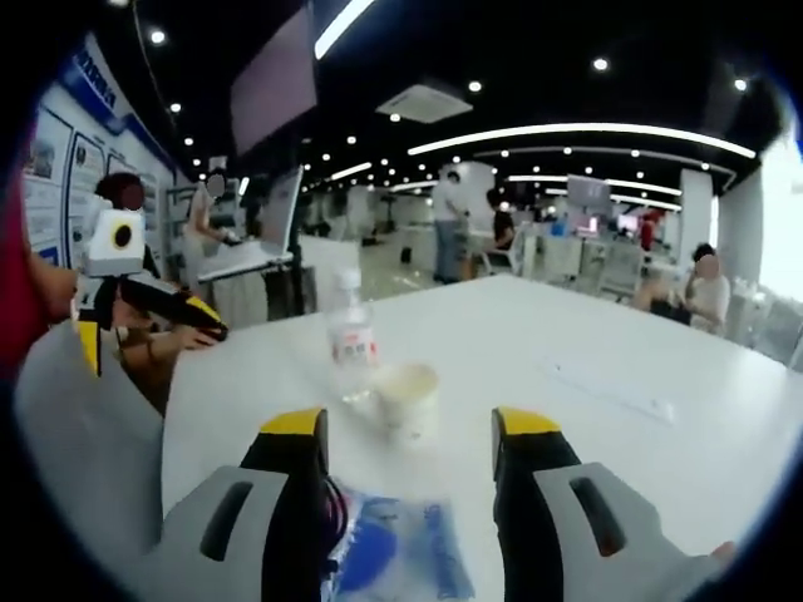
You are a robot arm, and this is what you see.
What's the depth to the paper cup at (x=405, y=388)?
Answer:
25.7 centimetres
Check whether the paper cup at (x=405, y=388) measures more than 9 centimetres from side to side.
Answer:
no
